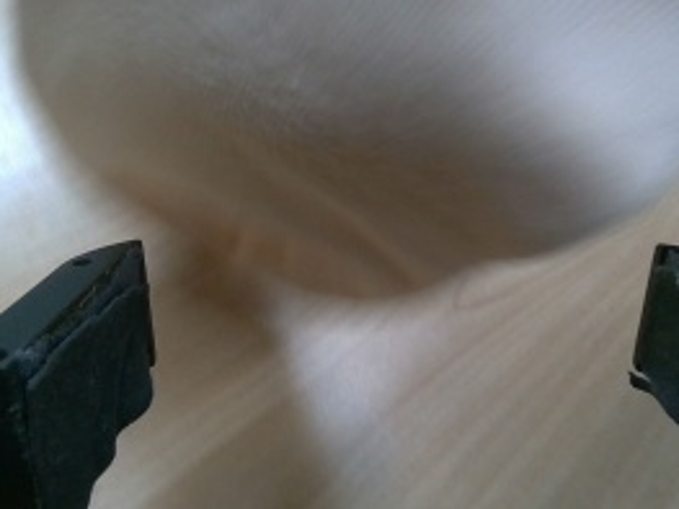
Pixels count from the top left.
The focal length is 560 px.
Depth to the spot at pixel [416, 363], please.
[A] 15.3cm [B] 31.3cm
[A] 15.3cm

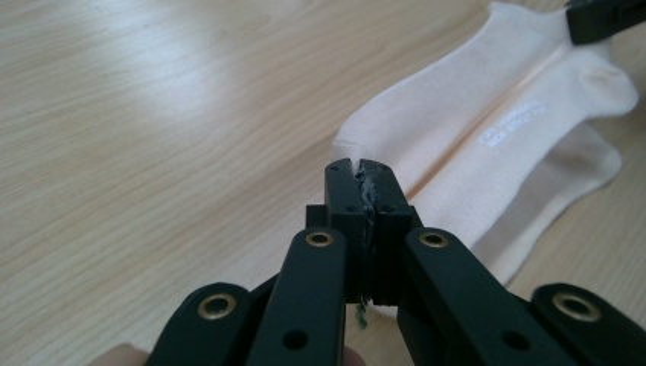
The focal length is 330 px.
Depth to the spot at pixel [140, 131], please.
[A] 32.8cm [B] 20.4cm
[B] 20.4cm

